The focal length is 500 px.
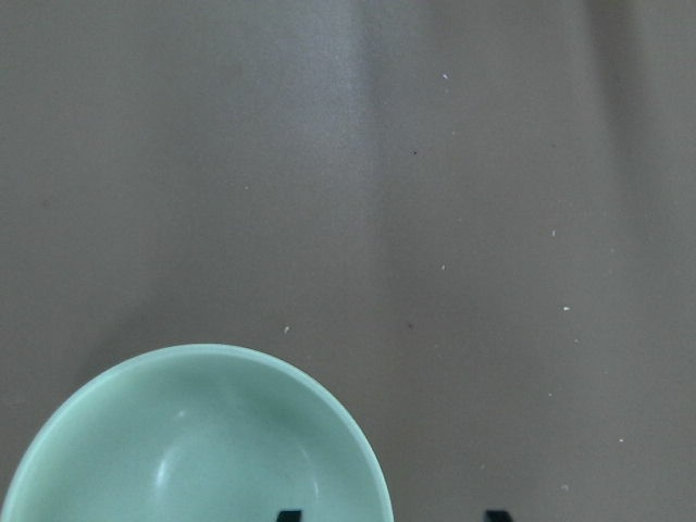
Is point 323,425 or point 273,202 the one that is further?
point 273,202

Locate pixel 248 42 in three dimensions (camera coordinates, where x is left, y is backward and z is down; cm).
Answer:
(5.2, -26.1, -11.2)

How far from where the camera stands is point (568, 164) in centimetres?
25.2

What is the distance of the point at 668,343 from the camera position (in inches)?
9.42

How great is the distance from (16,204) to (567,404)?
0.281 m

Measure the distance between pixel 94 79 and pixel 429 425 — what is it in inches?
9.39

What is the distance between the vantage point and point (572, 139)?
0.835 ft

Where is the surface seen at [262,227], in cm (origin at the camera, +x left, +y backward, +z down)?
(4.2, -24.6, -1.5)

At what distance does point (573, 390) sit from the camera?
0.772 feet

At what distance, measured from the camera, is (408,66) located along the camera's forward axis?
26.0 cm

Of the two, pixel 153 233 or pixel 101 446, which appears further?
pixel 153 233

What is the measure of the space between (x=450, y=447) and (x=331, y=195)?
0.432ft

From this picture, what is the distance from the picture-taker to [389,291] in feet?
0.792

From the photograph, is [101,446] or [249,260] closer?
[101,446]

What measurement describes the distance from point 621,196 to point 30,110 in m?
0.300

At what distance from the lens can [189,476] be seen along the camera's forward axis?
0.722 ft

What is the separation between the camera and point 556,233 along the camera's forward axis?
0.247 metres

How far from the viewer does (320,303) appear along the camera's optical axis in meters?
0.240

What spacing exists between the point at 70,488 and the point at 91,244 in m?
0.110

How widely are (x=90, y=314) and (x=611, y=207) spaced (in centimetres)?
25.8

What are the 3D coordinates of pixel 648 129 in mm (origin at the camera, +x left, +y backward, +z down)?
(-152, -256, -66)
